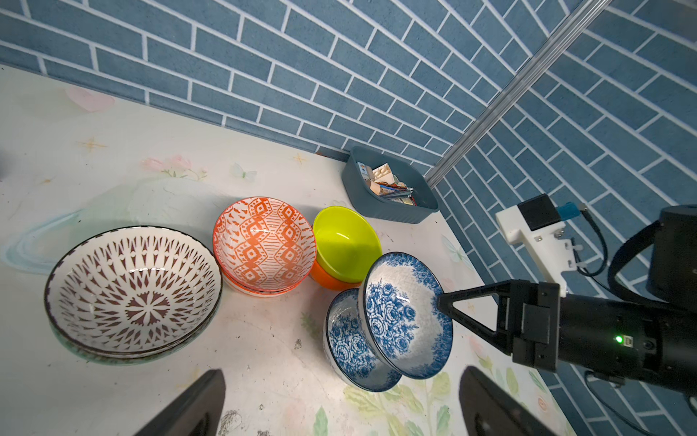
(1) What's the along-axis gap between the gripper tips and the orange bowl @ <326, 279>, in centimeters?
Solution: 20.9 centimeters
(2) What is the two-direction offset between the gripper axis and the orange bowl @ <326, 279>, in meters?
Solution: 0.019 meters left and 0.116 meters down
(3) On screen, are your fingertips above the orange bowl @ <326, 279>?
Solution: no
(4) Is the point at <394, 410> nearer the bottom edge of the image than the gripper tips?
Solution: yes
